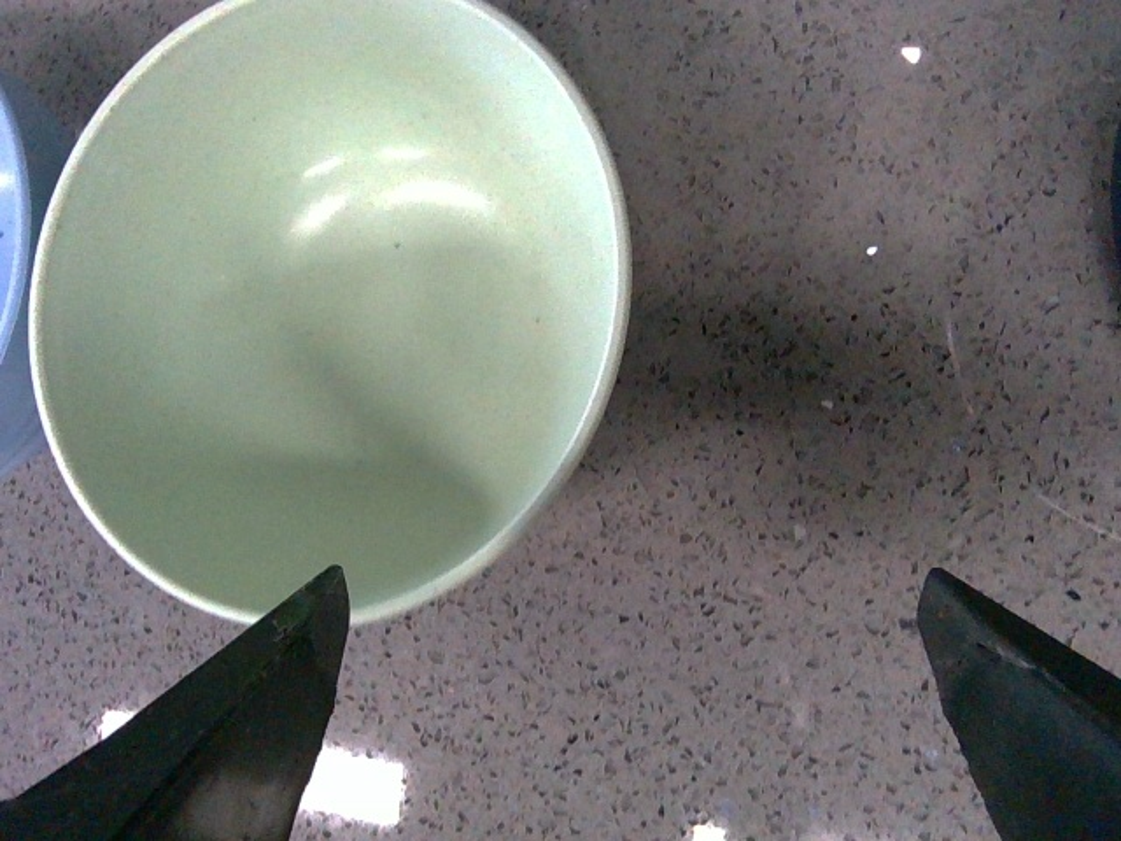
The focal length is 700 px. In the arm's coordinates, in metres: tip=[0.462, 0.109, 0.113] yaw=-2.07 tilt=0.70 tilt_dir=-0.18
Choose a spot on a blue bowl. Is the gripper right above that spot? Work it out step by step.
Blue bowl: pixel (32, 141)
Spot straight below the gripper: (669, 559)
Offset right in the picture ≈ -0.143 m
Offset up in the picture ≈ 0.095 m
Picture right, in the arm's axes = (cos(yaw), sin(yaw)) = (cos(-2.07), sin(-2.07)) = (-0.479, -0.878)
Picture up, in the arm's axes = (-sin(yaw), cos(yaw)) = (0.878, -0.479)
Move = offset right × picture right + offset up × picture up = -0.143 × (-0.479, -0.878) + 0.095 × (0.878, -0.479) = (0.152, 0.080) m
Target = tip + move = (0.462, 0.109) + (0.152, 0.080) = (0.614, 0.189) m
Length of the move = √(0.152² + 0.080²) = 0.172 m
Lined up (within 0.02 m)? 0.172 ≥ 0.02, so no
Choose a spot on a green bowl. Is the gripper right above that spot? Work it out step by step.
Green bowl: pixel (333, 281)
Spot straight below the gripper: (669, 559)
Offset right in the picture ≈ -0.093 m
Offset up in the picture ≈ 0.075 m
Picture right, in the arm's axes = (cos(yaw), sin(yaw)) = (cos(-2.07), sin(-2.07)) = (-0.479, -0.878)
Picture up, in the arm's axes = (-sin(yaw), cos(yaw)) = (0.878, -0.479)
Move = offset right × picture right + offset up × picture up = -0.093 × (-0.479, -0.878) + 0.075 × (0.878, -0.479) = (0.110, 0.046) m
Target = tip + move = (0.462, 0.109) + (0.110, 0.046) = (0.572, 0.155) m
Length of the move = √(0.110² + 0.046²) = 0.119 m
Lined up (within 0.02 m)? 0.119 ≥ 0.02, so no
